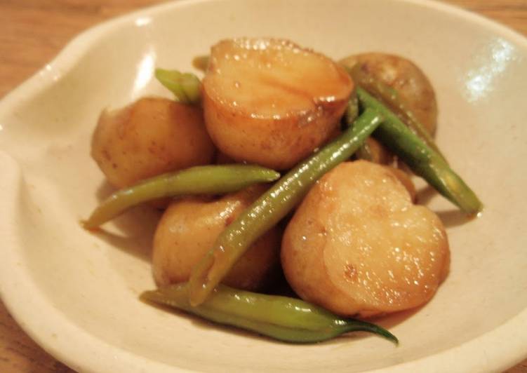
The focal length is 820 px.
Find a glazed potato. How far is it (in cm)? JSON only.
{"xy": [364, 245], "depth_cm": 22.3}
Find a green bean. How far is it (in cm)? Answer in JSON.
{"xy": [265, 314], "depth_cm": 22.1}
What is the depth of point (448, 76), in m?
0.299
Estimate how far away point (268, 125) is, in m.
0.229
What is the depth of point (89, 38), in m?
0.292
